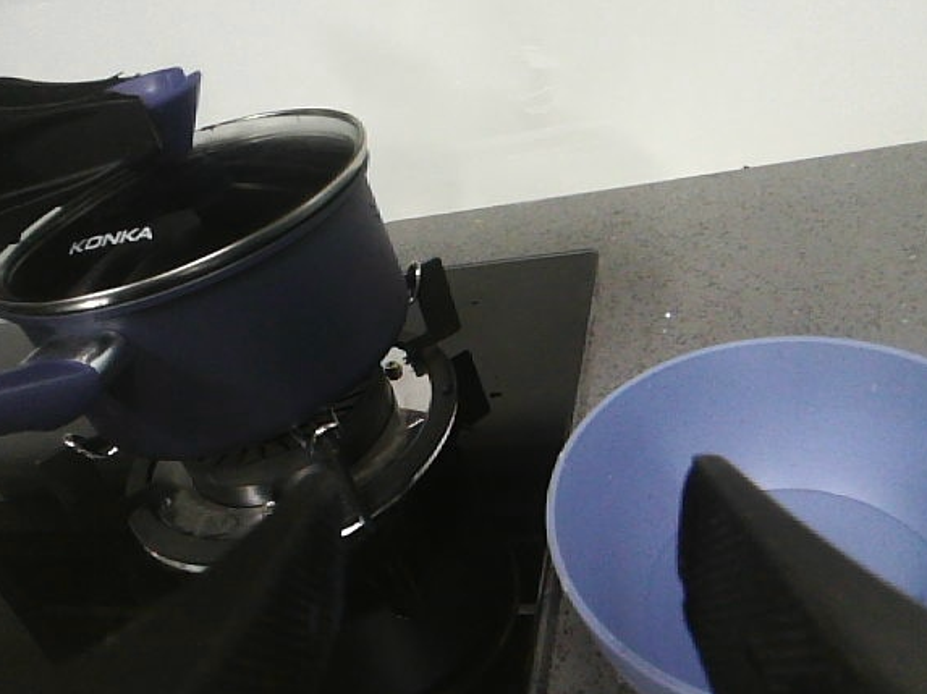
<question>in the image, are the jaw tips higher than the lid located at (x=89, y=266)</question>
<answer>no</answer>
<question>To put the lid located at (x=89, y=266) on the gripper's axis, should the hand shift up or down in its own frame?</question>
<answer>down</answer>
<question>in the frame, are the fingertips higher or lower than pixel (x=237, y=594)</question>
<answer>higher</answer>
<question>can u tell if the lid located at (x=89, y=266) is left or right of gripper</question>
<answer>left</answer>
